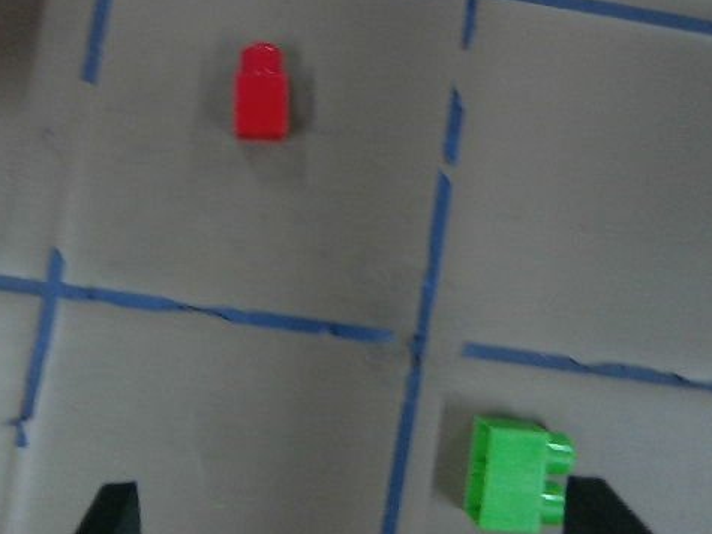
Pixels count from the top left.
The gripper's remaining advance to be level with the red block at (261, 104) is 272 mm.
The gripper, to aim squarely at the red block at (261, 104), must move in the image up.
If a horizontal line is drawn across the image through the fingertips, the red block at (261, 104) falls above it.
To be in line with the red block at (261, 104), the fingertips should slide 34 mm to the left.
